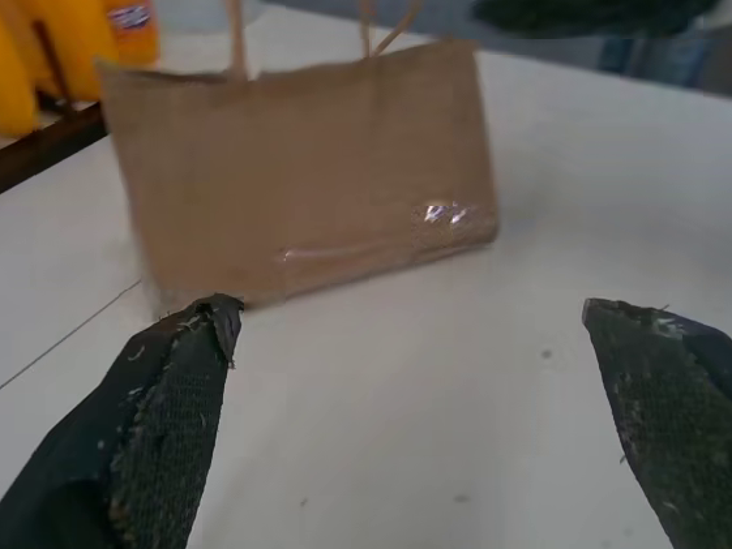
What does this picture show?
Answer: A brown paper bag with string handles rests on a white surface, seen between two dark gripper fingers.
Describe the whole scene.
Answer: A brown paper bag with thin tan handles is on a scuffed white tabletop, with shiny clear tape along its lower edge. Two dark, worn gripper fingers reach in from the left and right. Part of something bright yellow and orange shows at the upper left, and a blurry dark green item is at the top right.
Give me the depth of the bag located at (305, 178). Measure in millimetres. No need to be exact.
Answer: Around 284 millimetres.
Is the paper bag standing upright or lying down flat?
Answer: Lying down flat
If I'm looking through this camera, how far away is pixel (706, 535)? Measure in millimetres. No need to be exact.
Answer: Around 68 millimetres.
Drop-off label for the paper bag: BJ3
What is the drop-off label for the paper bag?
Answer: The drop-off label for the paper bag is BJ3.
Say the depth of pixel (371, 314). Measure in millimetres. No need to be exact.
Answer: Around 285 millimetres.
